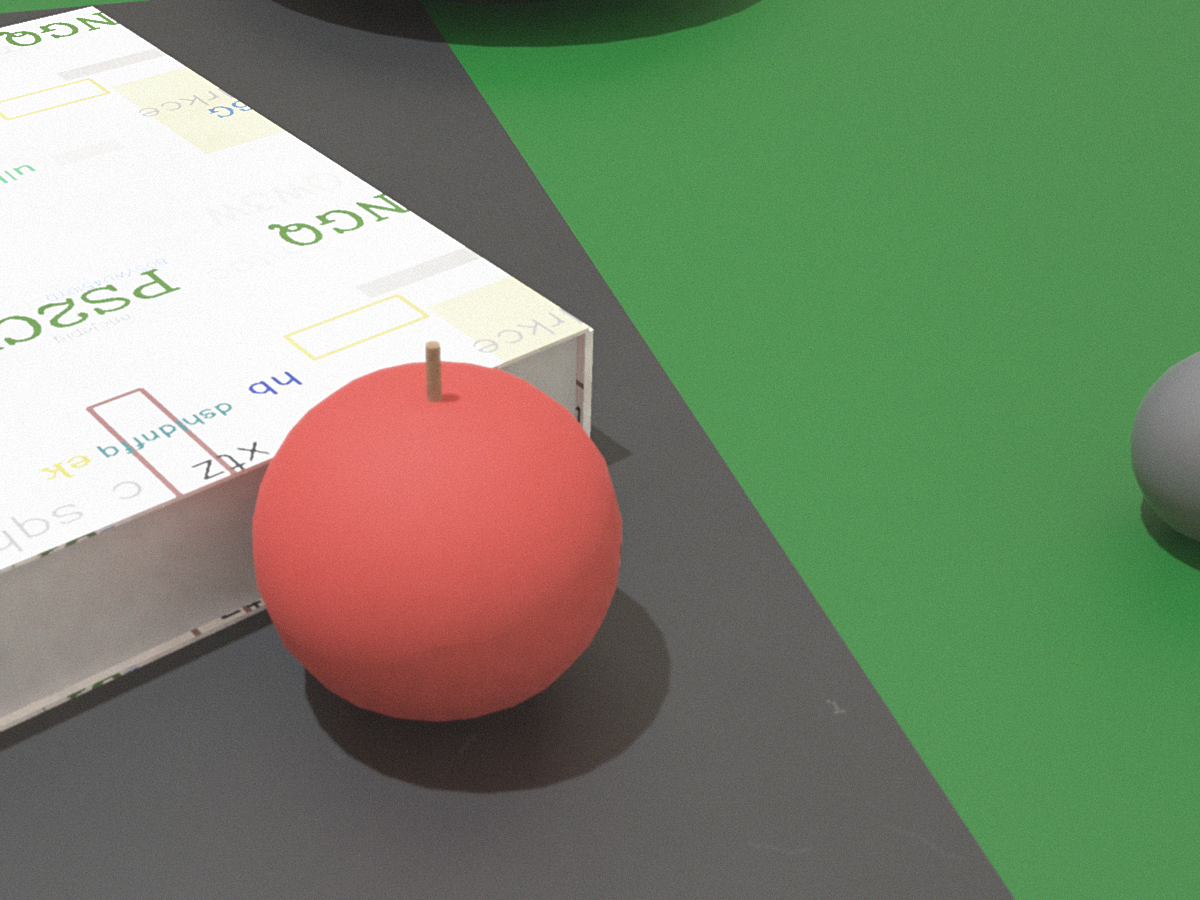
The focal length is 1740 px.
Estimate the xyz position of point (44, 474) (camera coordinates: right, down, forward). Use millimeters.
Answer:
(-96, 4, 301)

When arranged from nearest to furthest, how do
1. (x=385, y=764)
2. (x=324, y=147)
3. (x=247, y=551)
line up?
(x=385, y=764) → (x=247, y=551) → (x=324, y=147)

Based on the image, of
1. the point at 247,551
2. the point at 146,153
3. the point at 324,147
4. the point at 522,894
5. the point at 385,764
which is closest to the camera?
the point at 522,894

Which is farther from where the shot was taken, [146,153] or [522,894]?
[146,153]

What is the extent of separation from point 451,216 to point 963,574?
0.180 m

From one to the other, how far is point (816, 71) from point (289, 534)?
31.7 cm

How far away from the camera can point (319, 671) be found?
0.923 feet

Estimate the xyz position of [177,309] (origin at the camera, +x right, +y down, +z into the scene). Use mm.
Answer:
(-84, -28, 347)

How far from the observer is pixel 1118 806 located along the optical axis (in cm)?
28.9

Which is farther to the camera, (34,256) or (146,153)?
(146,153)

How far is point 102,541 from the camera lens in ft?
0.963

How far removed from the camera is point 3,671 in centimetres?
29.2

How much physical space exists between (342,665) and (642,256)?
19.0cm

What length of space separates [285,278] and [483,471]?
0.353ft

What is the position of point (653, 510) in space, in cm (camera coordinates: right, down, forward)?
(1.1, 1.2, 35.1)

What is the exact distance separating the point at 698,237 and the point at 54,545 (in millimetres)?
211

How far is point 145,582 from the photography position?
0.304m

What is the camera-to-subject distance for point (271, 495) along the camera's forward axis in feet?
0.918

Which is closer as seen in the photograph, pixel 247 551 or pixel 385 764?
pixel 385 764

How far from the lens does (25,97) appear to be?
42.7 cm

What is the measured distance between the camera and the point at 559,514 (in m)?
0.274

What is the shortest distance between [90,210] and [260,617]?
113 mm

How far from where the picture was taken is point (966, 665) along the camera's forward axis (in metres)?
0.316
